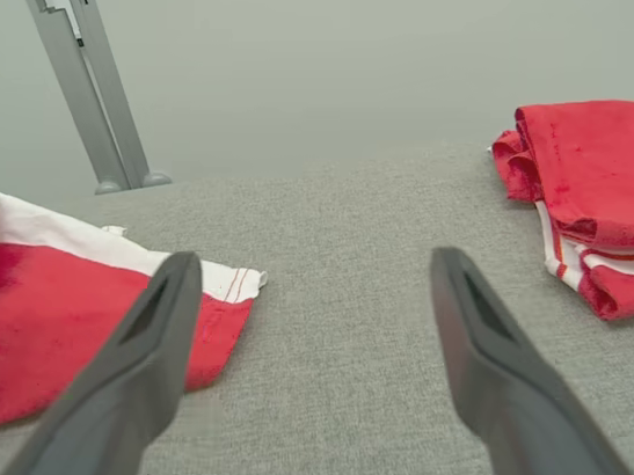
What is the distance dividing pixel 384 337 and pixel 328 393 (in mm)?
39

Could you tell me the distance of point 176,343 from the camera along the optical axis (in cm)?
8.7

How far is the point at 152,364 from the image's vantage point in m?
0.079

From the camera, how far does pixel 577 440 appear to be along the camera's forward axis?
71mm

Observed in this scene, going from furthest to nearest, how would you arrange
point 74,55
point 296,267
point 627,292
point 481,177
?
point 74,55
point 481,177
point 296,267
point 627,292

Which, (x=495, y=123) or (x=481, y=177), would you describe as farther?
(x=495, y=123)

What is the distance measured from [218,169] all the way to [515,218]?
0.522 meters

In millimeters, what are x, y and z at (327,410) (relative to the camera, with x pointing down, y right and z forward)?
(69, 4, 231)

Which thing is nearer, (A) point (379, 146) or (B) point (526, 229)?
(B) point (526, 229)

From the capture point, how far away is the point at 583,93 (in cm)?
77.4

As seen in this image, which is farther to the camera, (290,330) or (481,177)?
(481,177)

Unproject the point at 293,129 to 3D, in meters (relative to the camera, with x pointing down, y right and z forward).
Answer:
(-0.145, -0.031, 0.762)

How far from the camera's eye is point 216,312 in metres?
0.269

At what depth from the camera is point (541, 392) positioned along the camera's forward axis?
0.257 ft

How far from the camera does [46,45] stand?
677 mm

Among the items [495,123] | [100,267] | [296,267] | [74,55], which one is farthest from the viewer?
[495,123]

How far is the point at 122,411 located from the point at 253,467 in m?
0.155

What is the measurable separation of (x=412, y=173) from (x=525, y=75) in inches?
17.27

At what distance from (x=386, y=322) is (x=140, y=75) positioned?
561mm

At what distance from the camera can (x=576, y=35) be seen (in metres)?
0.733

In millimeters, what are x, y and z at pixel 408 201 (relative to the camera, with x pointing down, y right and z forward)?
(-23, 58, 366)

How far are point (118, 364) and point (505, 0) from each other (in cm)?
74.2

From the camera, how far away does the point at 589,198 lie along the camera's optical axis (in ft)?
1.012
